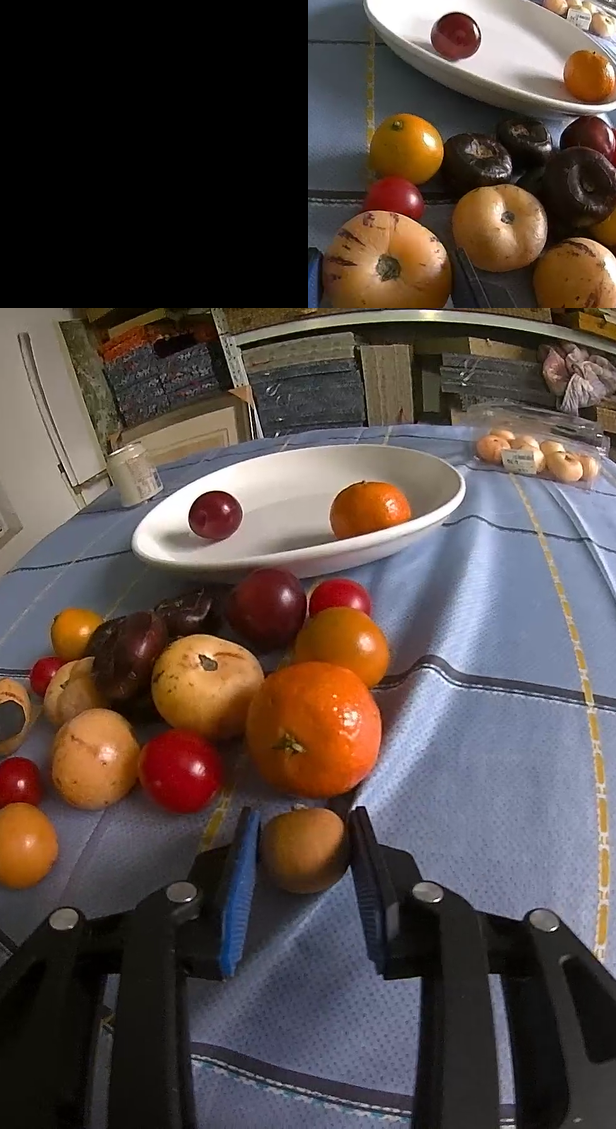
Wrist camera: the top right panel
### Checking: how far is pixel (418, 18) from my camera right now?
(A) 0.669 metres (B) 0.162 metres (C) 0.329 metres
(C)

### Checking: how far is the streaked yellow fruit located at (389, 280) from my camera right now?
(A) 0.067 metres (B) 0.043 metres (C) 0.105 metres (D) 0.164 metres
(C)

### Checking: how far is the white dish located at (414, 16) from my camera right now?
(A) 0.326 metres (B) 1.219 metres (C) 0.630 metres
(A)

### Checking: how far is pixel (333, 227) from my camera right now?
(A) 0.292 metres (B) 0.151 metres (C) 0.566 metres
(B)

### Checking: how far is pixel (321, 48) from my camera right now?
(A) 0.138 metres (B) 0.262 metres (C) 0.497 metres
(B)

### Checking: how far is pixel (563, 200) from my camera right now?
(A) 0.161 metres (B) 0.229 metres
(A)

